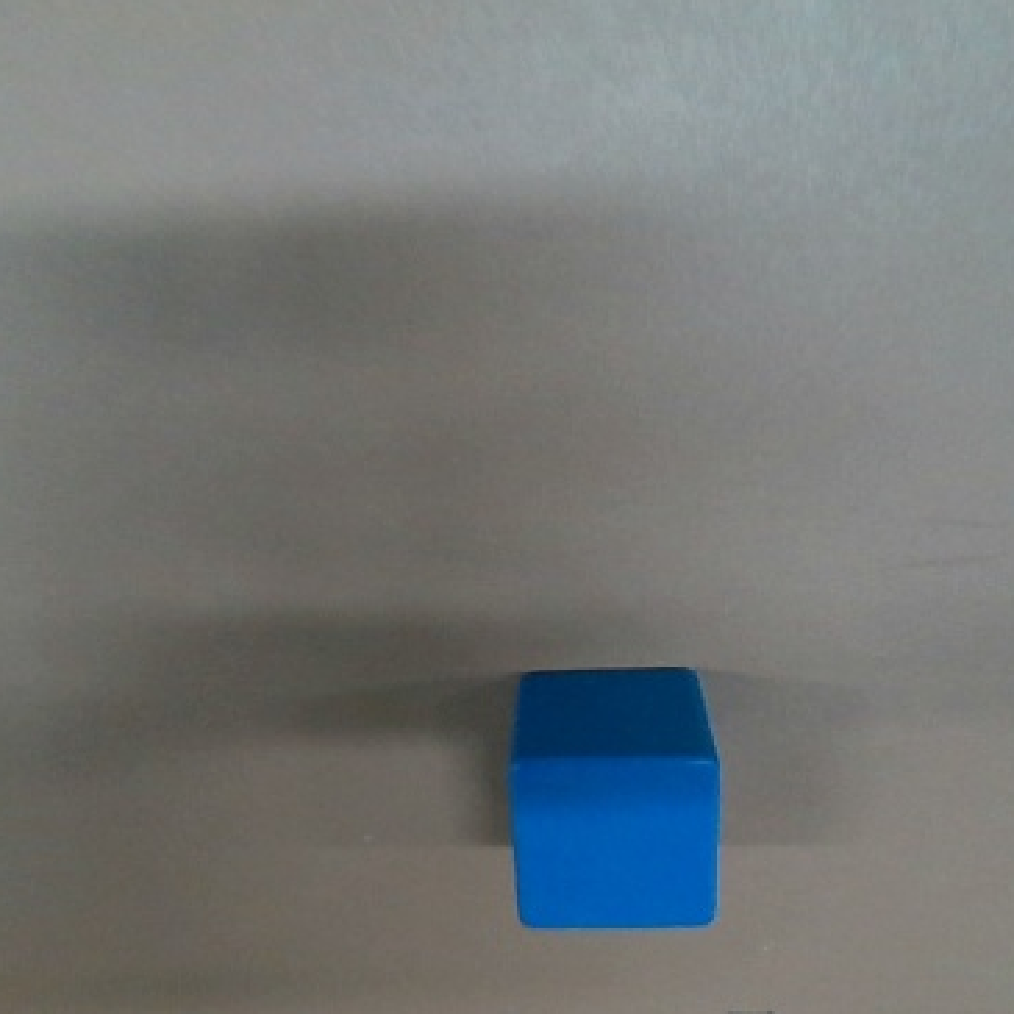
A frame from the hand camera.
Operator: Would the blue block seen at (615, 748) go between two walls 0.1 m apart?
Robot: Yep.
